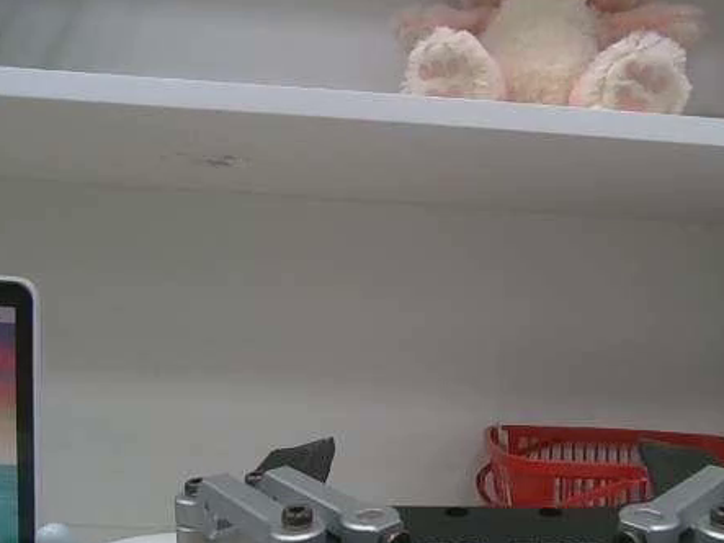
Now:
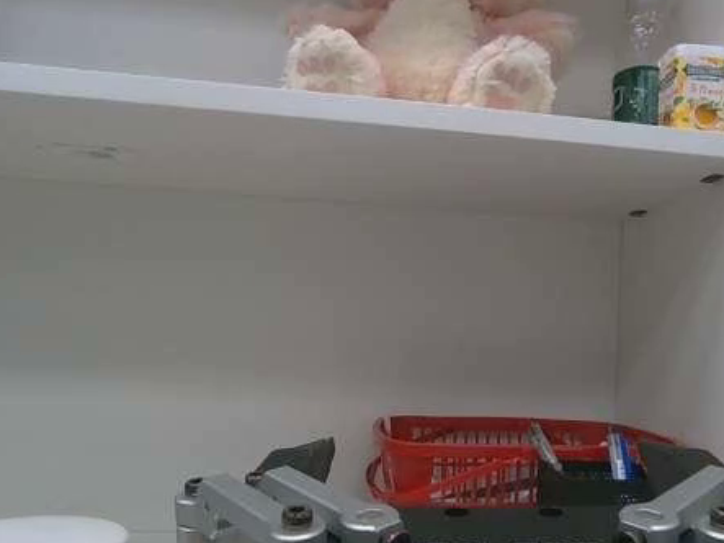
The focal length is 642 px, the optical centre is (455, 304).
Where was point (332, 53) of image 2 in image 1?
[456, 56]
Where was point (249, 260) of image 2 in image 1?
[354, 266]
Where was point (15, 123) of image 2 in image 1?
[144, 135]
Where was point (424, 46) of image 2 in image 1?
[541, 45]
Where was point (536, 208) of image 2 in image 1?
[650, 211]
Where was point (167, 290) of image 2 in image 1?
[275, 295]
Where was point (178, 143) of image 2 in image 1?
[297, 151]
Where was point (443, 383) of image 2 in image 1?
[549, 392]
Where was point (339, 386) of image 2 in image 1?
[443, 394]
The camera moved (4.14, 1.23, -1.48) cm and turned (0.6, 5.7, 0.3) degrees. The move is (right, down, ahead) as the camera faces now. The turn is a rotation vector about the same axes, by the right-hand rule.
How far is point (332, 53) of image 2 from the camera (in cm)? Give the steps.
Match in image 1: (456, 56)
Lens distortion: small
With the camera's turn undone = (456, 56) rotated by (-0.6, -5.7, -0.3) degrees = (391, 63)
Parallax in x = 391 − 332 = 59 px
Pixels from centre = 391 − 455 = -64 px
Depth = (focal length × move right − pixels from centre × move ahead) / parallax = (642 × 4.14 − (-64) × (-1.48)) / 59 = (2657.88 − 94.72) / 59 = 2563.16 / 59 = 43.4 cm
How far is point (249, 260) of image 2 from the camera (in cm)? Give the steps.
Match in image 1: (354, 266)
Lens distortion: small
With the camera's turn undone = (354, 266) rotated by (-0.6, -5.7, -0.3) degrees = (287, 273)
Parallax in x = 287 − 249 = 38 px
Pixels from centre = 287 − 455 = -168 px
Depth = (focal length × move right − pixels from centre × move ahead) / parallax = (642 × 4.14 − (-168) × (-1.48)) / 38 = (2657.88 − 248.64) / 38 = 2409.24 / 38 = 63.4 cm
